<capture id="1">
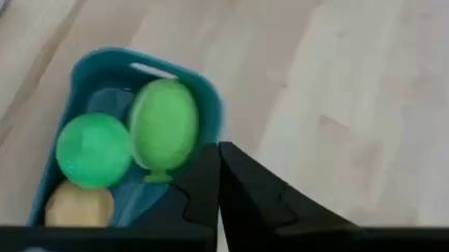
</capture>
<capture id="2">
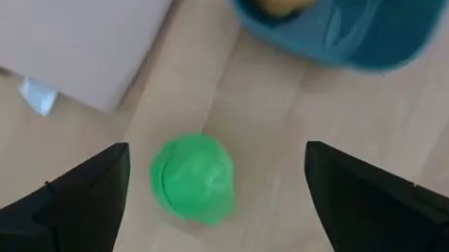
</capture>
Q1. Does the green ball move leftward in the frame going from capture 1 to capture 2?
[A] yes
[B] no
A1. [B] no

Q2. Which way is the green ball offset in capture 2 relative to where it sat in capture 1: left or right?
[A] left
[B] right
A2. [B] right

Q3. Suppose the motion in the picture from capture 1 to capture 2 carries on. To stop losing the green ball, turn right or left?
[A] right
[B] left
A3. [A] right

